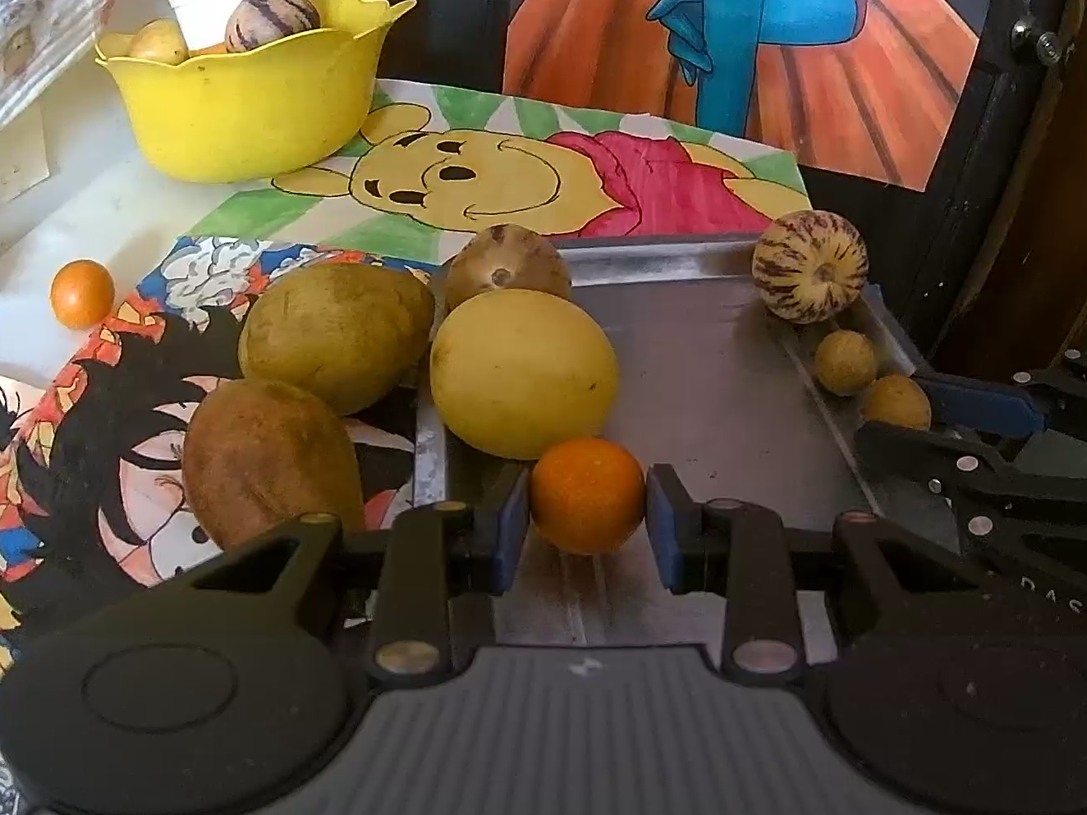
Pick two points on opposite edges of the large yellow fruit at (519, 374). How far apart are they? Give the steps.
Real span ~ 5.8 cm
Endpoints: (430, 374), (617, 374)
Span in pixels = 617 - 430 = 187 px
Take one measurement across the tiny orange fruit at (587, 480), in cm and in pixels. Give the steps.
Real span ~ 2.8 cm
Endpoints: (587, 438), (587, 554)
Span in pixels = 554 - 438 = 116 px
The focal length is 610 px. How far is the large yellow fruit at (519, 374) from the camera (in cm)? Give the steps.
Distance from the camera = focal length * real span / span in pixels = 610 * 5.8 / 187 = 18.9 cm
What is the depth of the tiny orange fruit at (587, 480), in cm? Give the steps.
Distance from the camera = focal length * real span / span in pixels = 610 * 2.8 / 116 = 14.7 cm
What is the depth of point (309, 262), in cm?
27.6
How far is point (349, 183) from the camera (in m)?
0.355
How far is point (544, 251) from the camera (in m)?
0.234
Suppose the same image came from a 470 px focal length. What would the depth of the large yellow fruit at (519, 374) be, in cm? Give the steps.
Distance from the camera = focal length * real span / span in pixels = 470 * 5.8 / 187 = 14.6 cm
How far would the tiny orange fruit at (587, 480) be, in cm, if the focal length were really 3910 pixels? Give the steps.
Distance from the camera = focal length * real span / span in pixels = 3910 * 2.8 / 116 = 94.4 cm
